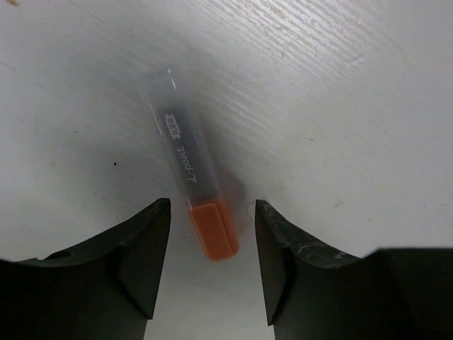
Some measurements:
**Question:** How wide does the hand have to open to take the orange-capped pen near 163,93 (centimeters)? Leave out the unit.
**Answer:** 2.2

**Question:** Looking at this picture, how long is the orange-capped pen near 163,93 (centimeters)? Leave out the unit.
**Answer:** 11.4

